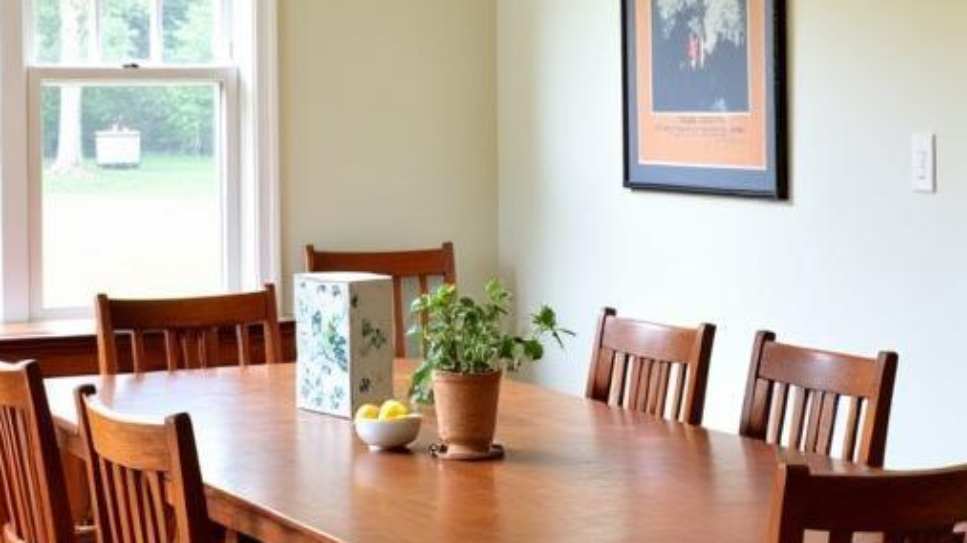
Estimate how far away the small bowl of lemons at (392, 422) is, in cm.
364.1
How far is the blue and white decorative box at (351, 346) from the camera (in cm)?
393.6
